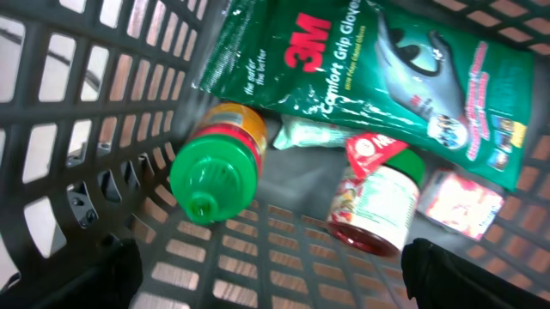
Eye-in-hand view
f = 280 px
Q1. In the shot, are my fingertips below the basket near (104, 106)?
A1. Yes.

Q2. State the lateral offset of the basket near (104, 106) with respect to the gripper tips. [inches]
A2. left: 3.4

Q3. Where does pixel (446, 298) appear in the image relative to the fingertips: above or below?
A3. Below.

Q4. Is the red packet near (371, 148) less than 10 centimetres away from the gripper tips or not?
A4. No.

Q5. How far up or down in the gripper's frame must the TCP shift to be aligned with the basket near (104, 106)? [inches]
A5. up: 1.3

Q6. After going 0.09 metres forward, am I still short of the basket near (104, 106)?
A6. No.

